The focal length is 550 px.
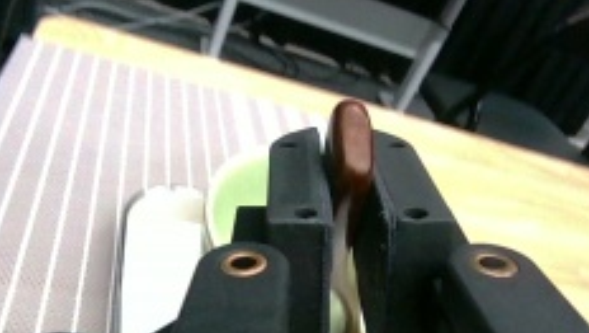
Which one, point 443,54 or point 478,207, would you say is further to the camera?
point 443,54

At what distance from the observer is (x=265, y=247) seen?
0.244 ft

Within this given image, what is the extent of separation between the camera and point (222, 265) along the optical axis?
0.233 ft

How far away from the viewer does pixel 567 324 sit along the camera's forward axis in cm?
6.1

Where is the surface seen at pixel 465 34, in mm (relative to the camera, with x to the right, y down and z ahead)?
(708, -546, 2284)

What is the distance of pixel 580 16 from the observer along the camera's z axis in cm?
88.0

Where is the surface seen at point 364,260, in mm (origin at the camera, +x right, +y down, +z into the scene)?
(11, 15, 89)

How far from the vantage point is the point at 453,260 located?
74 mm

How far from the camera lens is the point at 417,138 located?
19.84 inches

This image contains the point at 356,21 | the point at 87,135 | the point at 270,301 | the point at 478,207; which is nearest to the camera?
the point at 270,301

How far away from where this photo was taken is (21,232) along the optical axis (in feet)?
0.787

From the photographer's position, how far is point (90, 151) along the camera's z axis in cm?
30.5

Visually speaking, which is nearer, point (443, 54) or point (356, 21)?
point (356, 21)

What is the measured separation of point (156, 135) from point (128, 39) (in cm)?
13.3

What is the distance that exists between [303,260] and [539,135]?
1258 millimetres

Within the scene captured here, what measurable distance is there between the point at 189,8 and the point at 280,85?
5.737 feet

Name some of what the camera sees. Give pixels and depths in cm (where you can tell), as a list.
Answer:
- green bowl (234, 189)
- spoon handle (351, 138): 9.1 cm

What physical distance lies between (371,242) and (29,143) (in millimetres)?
257
